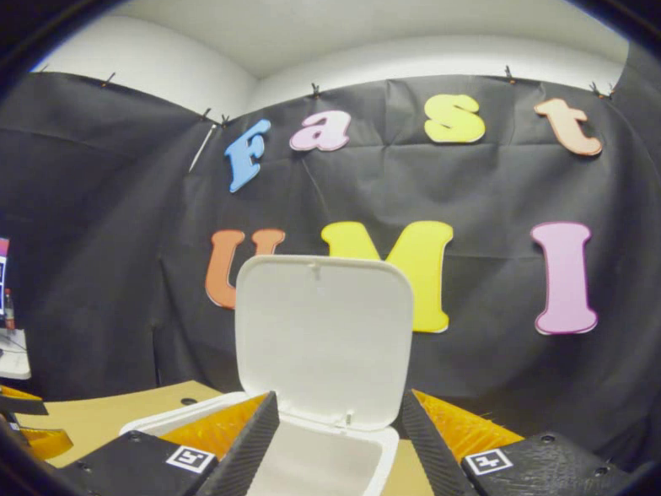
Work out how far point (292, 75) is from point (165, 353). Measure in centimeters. About 190.1 cm.
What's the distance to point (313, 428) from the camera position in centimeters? About 21.6 cm.
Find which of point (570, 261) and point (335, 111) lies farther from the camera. Point (335, 111).
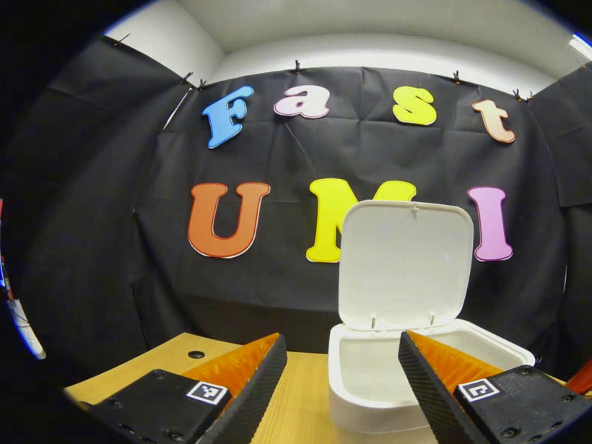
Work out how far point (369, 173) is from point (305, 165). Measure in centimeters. About 21.1 cm.
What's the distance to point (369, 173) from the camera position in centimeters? About 68.9 cm.
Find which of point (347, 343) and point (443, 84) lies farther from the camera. Point (443, 84).
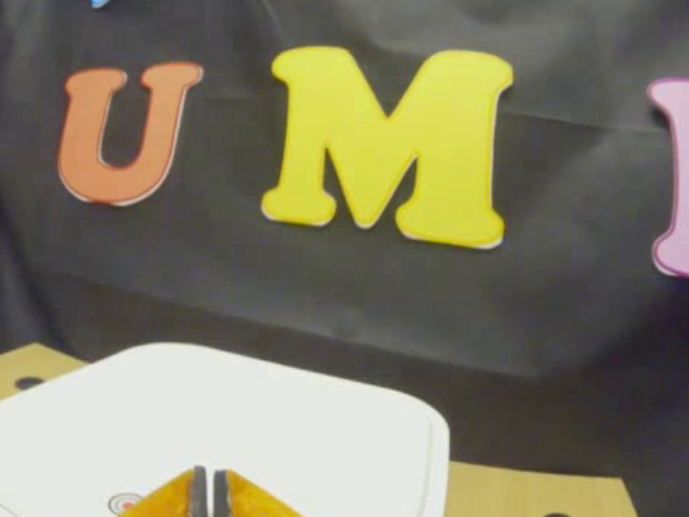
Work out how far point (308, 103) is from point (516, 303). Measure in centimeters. About 42.6 cm.
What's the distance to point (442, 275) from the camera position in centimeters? About 62.7 cm.
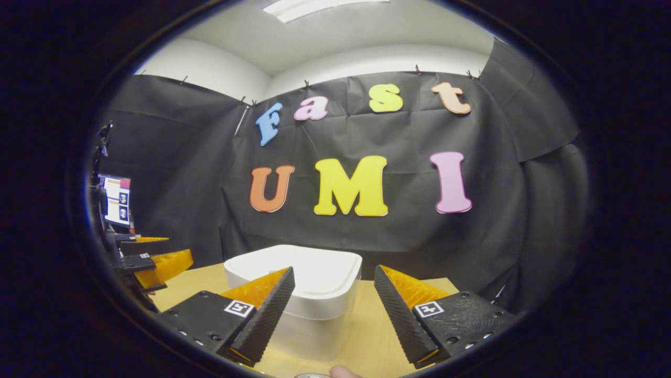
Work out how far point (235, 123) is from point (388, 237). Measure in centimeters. About 143.2 cm.
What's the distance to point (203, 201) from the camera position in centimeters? About 87.1 cm.
